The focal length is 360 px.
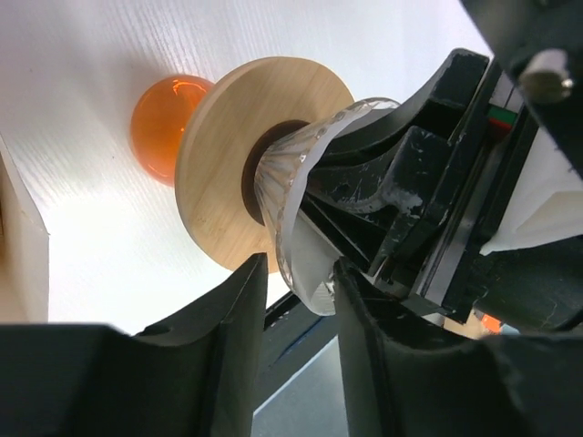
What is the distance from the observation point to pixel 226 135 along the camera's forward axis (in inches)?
6.45

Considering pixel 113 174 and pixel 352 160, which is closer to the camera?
pixel 352 160

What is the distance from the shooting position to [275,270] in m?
0.21

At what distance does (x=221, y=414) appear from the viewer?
0.246 ft

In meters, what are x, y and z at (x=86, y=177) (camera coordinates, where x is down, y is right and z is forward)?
(-0.031, -0.152, 0.257)

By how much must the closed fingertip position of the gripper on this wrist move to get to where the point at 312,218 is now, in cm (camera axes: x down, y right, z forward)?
(-1.9, 0.7, 2.6)

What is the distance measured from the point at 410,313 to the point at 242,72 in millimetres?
126

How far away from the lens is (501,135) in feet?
0.31

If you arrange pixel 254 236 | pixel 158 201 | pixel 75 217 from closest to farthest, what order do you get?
pixel 254 236 → pixel 75 217 → pixel 158 201

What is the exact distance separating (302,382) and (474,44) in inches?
22.51

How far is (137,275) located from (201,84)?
0.564ft

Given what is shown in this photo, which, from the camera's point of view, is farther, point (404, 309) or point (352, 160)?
point (352, 160)

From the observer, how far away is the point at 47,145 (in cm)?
23.5

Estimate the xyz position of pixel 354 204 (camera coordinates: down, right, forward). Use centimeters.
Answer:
(-0.5, 1.9, 11.7)

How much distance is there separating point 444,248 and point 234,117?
11.2cm

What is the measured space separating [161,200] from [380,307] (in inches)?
9.94

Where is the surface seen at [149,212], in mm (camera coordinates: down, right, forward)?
(-5, -123, 297)

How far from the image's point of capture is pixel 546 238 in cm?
7.4

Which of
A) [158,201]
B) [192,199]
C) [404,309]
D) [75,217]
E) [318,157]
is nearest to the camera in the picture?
[404,309]

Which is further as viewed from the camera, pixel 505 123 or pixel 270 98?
pixel 270 98

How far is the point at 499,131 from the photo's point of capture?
9.4 cm

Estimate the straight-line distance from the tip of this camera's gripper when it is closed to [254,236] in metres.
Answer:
0.05

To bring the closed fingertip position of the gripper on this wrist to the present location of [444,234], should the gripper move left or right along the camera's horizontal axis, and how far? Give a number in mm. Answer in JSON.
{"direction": "right", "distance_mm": 38}

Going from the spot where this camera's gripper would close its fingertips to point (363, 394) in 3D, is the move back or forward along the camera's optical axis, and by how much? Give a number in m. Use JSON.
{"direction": "back", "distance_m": 0.067}

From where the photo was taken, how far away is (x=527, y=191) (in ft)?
0.26

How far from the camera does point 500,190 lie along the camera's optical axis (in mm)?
86

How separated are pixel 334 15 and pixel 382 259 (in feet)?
0.97
